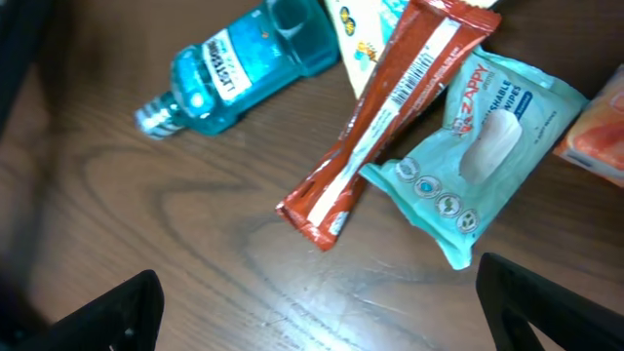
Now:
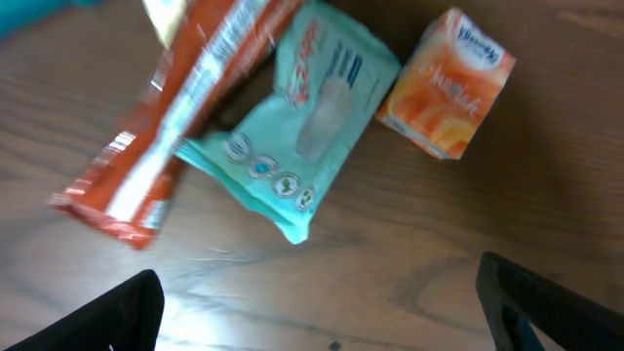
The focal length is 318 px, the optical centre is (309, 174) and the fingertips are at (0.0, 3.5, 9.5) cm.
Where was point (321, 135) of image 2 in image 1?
[485, 161]
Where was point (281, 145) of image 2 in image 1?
[445, 168]
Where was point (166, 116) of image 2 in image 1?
[356, 147]
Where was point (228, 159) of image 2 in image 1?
[398, 178]
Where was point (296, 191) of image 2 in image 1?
[458, 212]
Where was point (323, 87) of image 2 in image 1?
[486, 118]
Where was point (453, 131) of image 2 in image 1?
out of view
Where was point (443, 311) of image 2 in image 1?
out of view
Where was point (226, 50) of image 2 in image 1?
[403, 96]
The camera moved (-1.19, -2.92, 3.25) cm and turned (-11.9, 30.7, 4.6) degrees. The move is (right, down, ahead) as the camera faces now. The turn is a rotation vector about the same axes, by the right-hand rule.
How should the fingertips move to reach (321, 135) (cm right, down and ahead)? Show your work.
Match in image 1: (485, 161)
Lens distortion: small
Corrected for the turn = (485, 161) rotated by (11.9, -30.7, -4.6) degrees = (297, 91)
Parallax in y = 91 - 135 = -44 px
Pixels from centre = 91 - 174 = -83 px
Depth = (focal length * move down - pixels from centre * move ahead) / parallax = (318 * (-2.92) - (-83) * 3.25) / (-44) = (-928.56 - (-269.75)) / (-44) = -658.81 / (-44) = 15.0 cm
Right of the camera = (x - centre x) * depth / focal length = (321 - 309) * 15.0 / 318 = 0.6 cm
Down from the camera = (y - centre y) * depth / focal length = (135 - 174) * 15.0 / 318 = -1.8 cm
From the fingertips = (right, down, depth) - fingertips = (0.6, -1.8, 15.0) - (0.0, 3.5, 9.5) = (0.6, -5.3, 5.5) cm
If I closed now, would that point be between the fingertips? no
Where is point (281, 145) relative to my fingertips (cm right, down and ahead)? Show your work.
Match in image 1: (445, 168)
Lens distortion: small
Corrected for the turn = (445, 168) rotated by (11.9, -30.7, -4.6) degrees = (264, 98)
Parallax in y = 98 - 145 = -47 px
Pixels from centre = 98 - 174 = -76 px
Depth = (focal length * move down - pixels from centre * move ahead) / parallax = (318 * (-2.92) - (-76) * 3.25) / (-47) = (-928.56 - (-247)) / (-47) = -681.56 / (-47) = 14.5 cm
Right of the camera = (x - centre x) * depth / focal length = (281 - 309) * 14.5 / 318 = -1.3 cm
Down from the camera = (y - centre y) * depth / focal length = (145 - 174) * 14.5 / 318 = -1.3 cm
From the fingertips = (right, down, depth) - fingertips = (-1.3, -1.3, 14.5) - (0.0, 3.5, 9.5) = (-1.3, -4.8, 5.0) cm
If I closed now, would that point be between the fingertips? no
